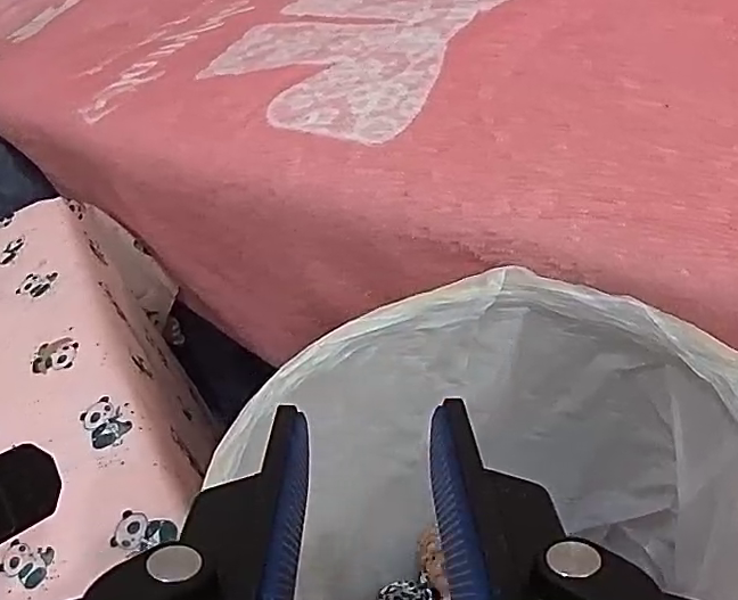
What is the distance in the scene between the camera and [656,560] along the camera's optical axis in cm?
38.5

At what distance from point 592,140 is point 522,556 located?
294 millimetres

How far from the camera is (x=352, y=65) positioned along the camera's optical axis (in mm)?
453

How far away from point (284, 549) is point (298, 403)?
239mm

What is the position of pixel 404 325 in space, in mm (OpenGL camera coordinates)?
(17, -12, -333)

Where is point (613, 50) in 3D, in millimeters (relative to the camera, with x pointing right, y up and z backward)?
(147, 148, -386)

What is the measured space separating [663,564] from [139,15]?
69.0 centimetres

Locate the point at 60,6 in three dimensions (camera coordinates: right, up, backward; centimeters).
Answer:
(-41.2, 38.7, -82.0)

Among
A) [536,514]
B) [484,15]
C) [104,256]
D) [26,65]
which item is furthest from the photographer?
[26,65]

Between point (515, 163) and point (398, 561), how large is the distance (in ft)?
0.82

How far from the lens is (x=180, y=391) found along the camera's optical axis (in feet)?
1.63

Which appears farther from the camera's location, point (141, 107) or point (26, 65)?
point (26, 65)

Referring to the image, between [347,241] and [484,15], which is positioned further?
[484,15]

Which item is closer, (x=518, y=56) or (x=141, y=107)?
(x=518, y=56)

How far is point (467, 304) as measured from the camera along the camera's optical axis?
32.9cm

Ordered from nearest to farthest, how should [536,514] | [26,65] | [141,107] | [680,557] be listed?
1. [536,514]
2. [680,557]
3. [141,107]
4. [26,65]

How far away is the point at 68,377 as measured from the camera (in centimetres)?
39.0

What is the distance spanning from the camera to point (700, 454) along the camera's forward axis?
28.7 cm

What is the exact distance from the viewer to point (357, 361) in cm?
33.7

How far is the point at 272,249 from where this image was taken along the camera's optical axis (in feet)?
1.49

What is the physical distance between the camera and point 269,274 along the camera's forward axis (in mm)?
481

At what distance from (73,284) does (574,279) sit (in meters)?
0.33

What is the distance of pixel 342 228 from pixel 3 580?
262mm
